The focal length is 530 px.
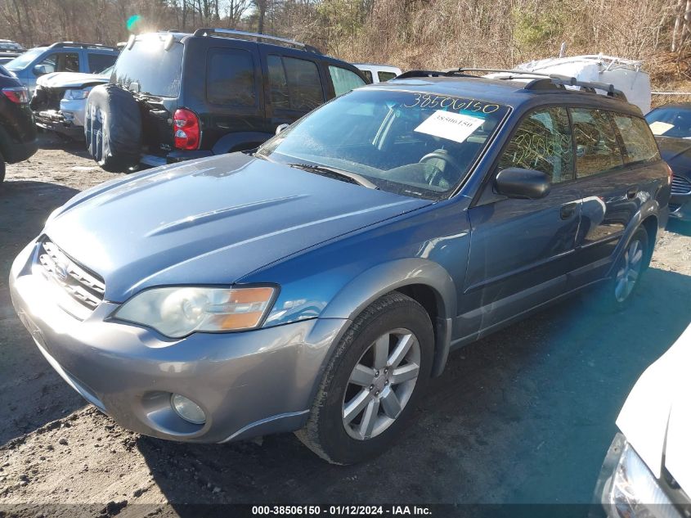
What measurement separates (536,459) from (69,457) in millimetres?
2257

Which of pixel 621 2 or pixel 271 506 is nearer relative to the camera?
pixel 271 506

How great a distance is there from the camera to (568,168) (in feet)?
11.3

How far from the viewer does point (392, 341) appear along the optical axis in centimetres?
252

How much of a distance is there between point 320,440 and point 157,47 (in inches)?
192

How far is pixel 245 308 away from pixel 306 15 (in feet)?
103

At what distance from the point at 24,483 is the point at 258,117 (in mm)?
4373

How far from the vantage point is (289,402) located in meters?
2.08

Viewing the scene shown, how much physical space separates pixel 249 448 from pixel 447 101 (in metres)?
2.33

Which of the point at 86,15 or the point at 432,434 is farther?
the point at 86,15

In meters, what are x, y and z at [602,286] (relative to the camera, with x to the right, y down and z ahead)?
(2.08, 0.23, 4.28)

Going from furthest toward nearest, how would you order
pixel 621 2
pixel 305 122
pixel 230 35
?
pixel 621 2
pixel 230 35
pixel 305 122

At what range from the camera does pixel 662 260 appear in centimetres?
604

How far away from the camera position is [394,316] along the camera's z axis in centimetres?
237

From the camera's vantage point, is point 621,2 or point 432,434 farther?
point 621,2

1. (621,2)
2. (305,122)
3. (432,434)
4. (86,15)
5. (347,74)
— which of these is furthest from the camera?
(86,15)

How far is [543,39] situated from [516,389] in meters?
17.9

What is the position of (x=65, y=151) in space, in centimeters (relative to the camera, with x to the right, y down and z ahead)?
(-489, -187, 920)

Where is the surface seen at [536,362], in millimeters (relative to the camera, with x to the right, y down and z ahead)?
(1302, 704, 3604)

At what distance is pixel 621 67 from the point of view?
10.9m

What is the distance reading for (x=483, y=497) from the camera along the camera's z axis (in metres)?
2.40

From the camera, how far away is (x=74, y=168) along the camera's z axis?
25.9ft

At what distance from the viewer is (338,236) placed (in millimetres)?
2270
